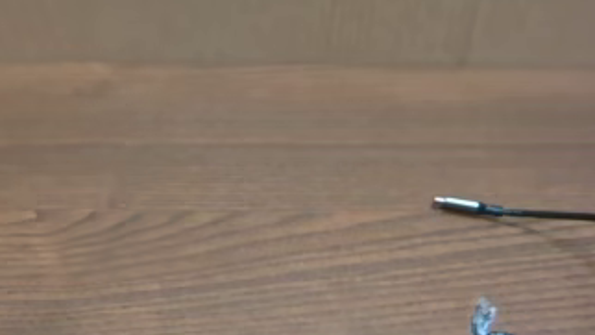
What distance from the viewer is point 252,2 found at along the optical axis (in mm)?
589

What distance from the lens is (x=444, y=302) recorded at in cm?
35.7

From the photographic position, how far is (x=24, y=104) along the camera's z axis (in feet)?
1.621

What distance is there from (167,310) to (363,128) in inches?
10.29

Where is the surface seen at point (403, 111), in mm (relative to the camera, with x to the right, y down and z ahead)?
(91, -50, 555)

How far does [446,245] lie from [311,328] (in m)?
0.119

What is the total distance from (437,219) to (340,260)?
84 millimetres

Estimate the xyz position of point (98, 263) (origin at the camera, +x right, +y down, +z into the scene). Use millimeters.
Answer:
(-117, 57, 343)

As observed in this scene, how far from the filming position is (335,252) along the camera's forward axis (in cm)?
38.1

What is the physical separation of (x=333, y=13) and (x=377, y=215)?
0.879 ft

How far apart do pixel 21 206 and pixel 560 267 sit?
34.0cm

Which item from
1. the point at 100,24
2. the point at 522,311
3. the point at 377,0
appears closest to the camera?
the point at 522,311

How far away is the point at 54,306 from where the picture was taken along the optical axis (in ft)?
1.018

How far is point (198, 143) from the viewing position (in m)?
0.472

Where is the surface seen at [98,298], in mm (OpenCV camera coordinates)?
(-109, 72, 319)

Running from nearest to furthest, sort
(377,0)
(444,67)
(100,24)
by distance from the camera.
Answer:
(100,24)
(377,0)
(444,67)

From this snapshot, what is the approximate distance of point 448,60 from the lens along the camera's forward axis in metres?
0.663

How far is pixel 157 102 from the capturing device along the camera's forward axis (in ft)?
1.718

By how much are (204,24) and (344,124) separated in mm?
182

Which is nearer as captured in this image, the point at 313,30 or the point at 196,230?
the point at 196,230

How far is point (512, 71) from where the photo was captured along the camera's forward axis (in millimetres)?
661

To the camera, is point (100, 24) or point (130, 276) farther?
point (100, 24)

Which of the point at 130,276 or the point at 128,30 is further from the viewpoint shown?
the point at 128,30
